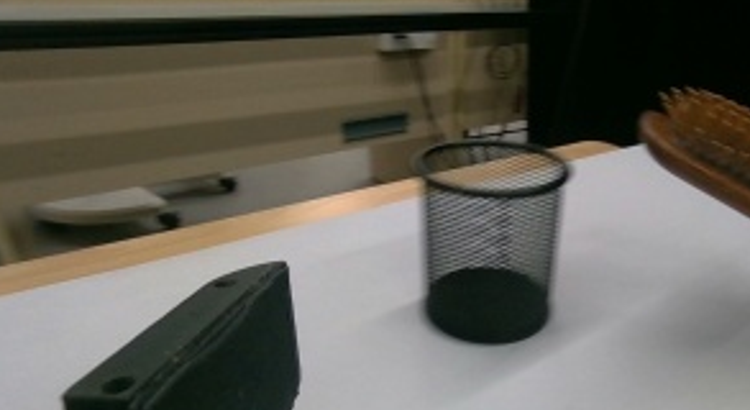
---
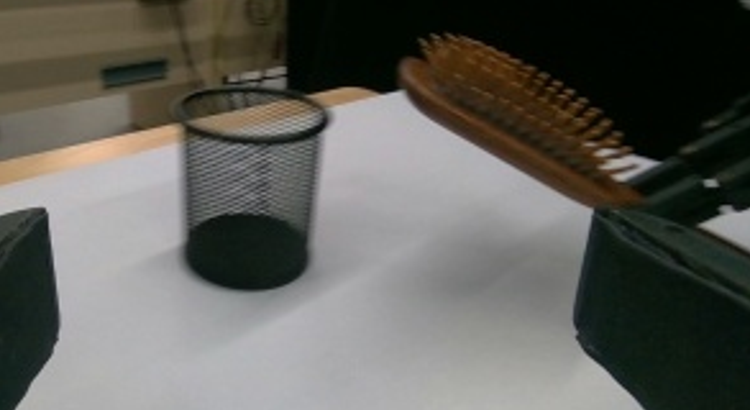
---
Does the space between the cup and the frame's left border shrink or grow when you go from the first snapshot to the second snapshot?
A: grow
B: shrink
B
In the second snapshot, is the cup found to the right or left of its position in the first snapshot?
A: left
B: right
A
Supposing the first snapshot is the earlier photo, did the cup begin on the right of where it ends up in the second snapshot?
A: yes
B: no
A
